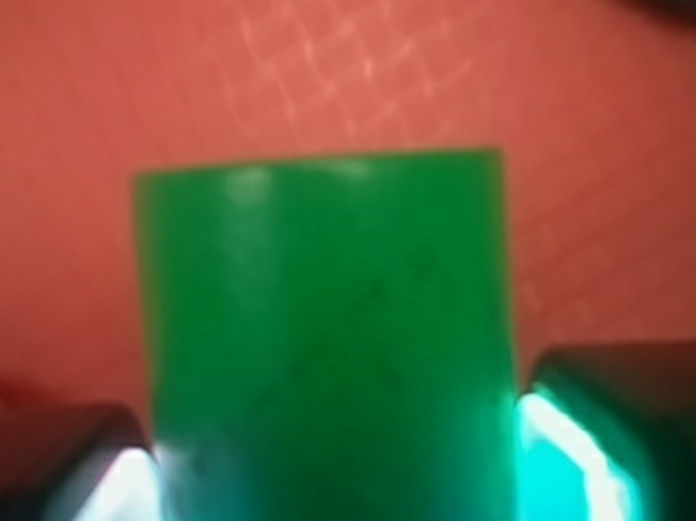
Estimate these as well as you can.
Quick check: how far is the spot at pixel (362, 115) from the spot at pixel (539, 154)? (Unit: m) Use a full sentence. The segment joining the spot at pixel (362, 115) and the spot at pixel (539, 154) has a length of 0.034 m.
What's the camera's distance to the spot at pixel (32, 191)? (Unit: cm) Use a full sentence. The spot at pixel (32, 191) sits 11.3 cm from the camera.
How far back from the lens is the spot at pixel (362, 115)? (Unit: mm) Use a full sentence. From the viewpoint of this photo, the spot at pixel (362, 115) is 117 mm away.
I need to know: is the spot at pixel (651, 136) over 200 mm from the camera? No.
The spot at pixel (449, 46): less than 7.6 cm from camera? No.
